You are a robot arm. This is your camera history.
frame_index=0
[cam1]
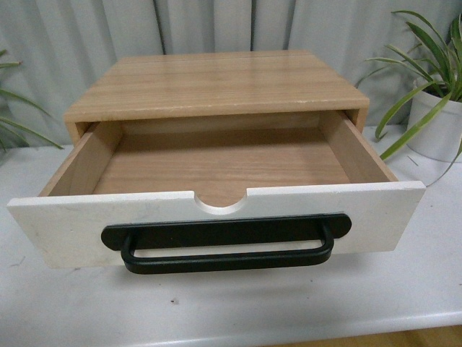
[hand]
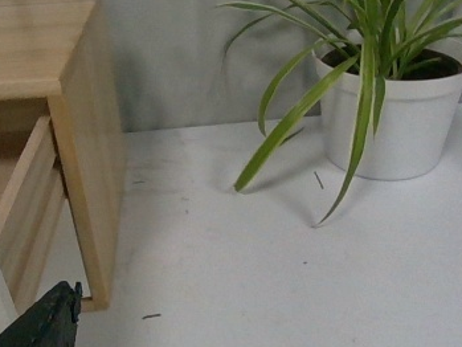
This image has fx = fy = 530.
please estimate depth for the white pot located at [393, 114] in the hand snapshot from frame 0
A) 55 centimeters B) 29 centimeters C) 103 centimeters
A
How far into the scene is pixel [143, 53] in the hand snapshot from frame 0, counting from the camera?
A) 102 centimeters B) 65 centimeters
B
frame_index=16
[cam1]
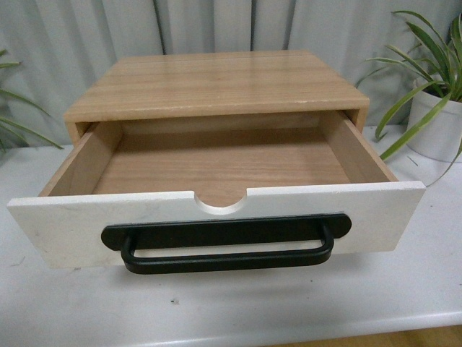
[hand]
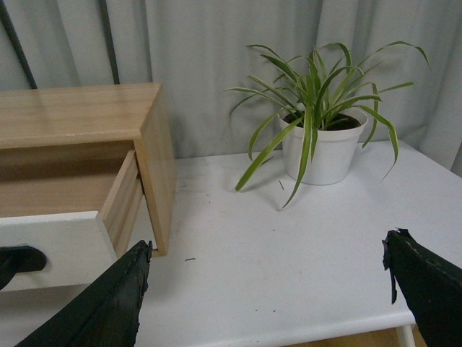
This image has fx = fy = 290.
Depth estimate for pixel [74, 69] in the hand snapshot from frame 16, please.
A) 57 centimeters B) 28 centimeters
A
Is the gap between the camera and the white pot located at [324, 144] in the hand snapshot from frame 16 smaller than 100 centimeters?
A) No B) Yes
B
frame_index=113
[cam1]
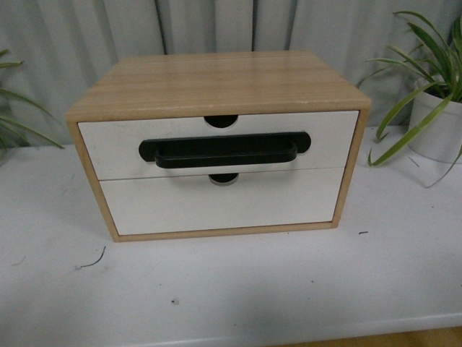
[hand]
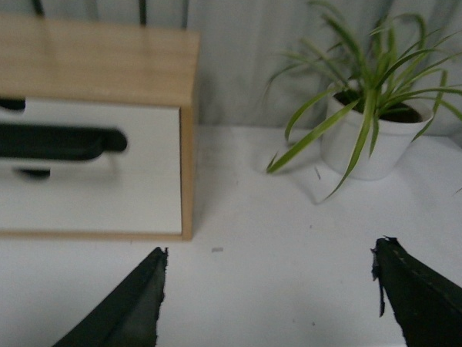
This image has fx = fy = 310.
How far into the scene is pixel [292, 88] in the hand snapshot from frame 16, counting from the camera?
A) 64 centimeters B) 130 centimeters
A
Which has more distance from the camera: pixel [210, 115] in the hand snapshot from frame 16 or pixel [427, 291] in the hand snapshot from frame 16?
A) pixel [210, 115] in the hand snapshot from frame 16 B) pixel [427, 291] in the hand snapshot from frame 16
A
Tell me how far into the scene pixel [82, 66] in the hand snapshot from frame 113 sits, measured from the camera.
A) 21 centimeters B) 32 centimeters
B
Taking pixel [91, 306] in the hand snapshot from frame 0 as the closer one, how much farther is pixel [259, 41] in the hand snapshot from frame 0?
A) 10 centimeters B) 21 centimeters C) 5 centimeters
B
